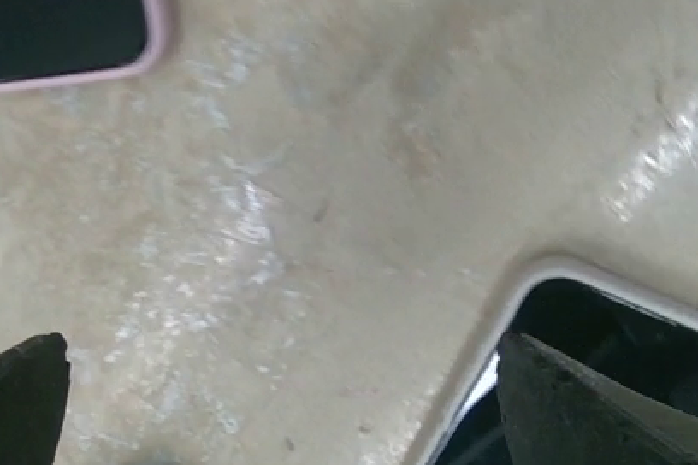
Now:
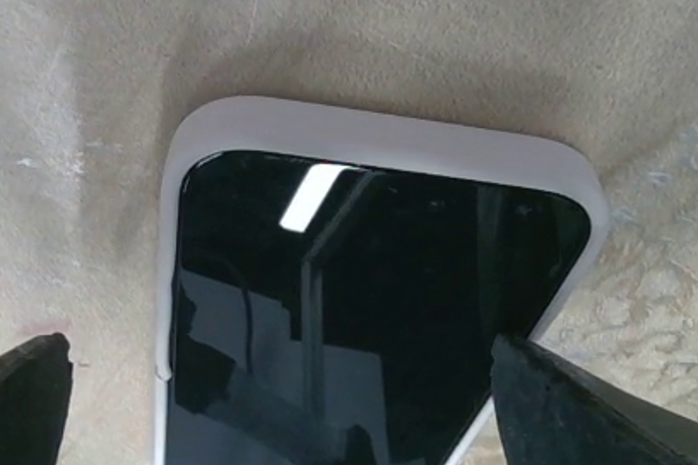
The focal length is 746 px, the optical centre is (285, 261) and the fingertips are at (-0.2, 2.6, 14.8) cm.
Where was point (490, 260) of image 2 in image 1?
[679, 383]
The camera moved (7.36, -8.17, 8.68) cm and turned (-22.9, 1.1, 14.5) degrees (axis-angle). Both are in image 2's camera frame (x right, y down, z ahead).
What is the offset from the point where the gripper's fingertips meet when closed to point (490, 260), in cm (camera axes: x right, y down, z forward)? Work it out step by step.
Match in image 1: (679, 383)
Lens distortion: small
Without the rotation = (679, 383) rotated by (22.9, -1.1, -14.5) degrees = (657, -22)
Shift in y = -22 - 260 = -282 px
Pixels from centre = -22 - 261 = -283 px
Depth = (focal length * move down - pixels from centre * move ahead) / shift = (746 * (-8.17) - (-283) * 8.68) / (-282) = (-6094.82 - (-2456.44)) / (-282) = -3638.38 / (-282) = 12.9 cm
Right of the camera = (x - centre x) * depth / focal length = (490 - 285) * 12.9 / 746 = 3.5 cm
Down from the camera = (y - centre y) * depth / focal length = (260 - 261) * 12.9 / 746 = 0.0 cm
Offset = (right, down, depth) - fingertips = (3.5, 0.0, 12.9) - (-0.2, 2.6, 14.8) = (3.7, -2.6, -1.9) cm
Between the fingers? no
